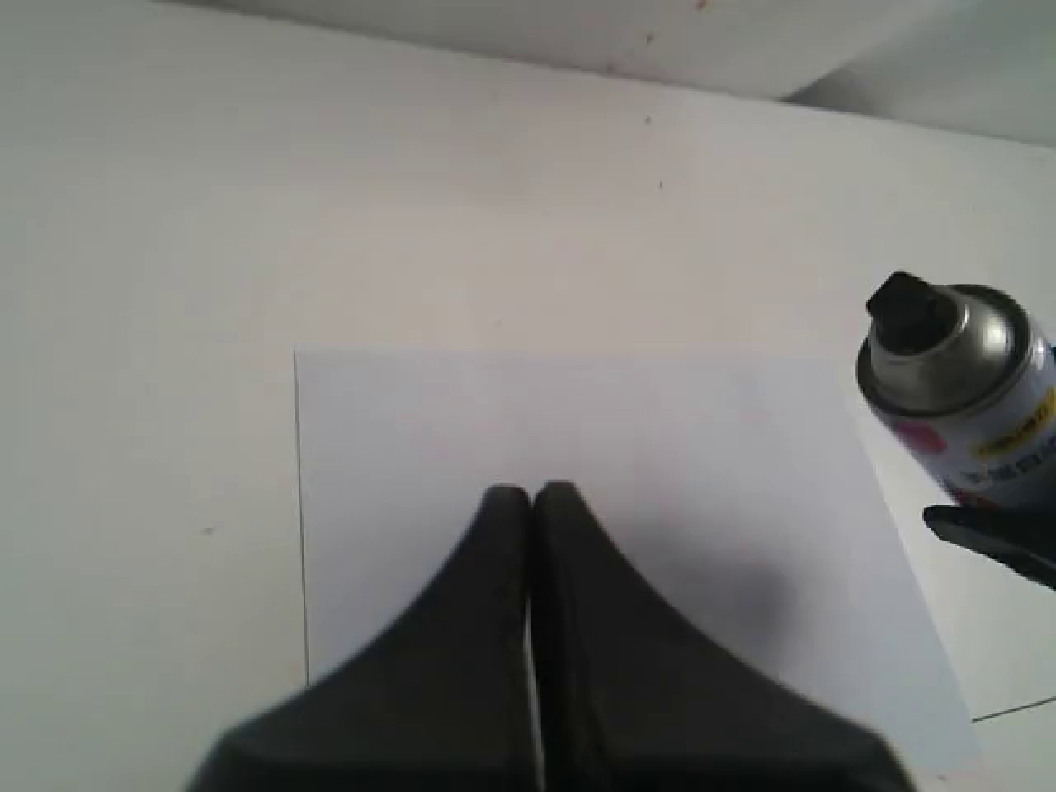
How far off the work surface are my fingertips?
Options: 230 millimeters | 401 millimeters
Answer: 230 millimeters
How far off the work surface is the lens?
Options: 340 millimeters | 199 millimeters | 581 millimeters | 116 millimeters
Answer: 340 millimeters
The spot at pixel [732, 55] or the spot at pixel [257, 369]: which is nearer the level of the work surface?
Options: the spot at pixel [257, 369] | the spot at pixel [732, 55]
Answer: the spot at pixel [257, 369]
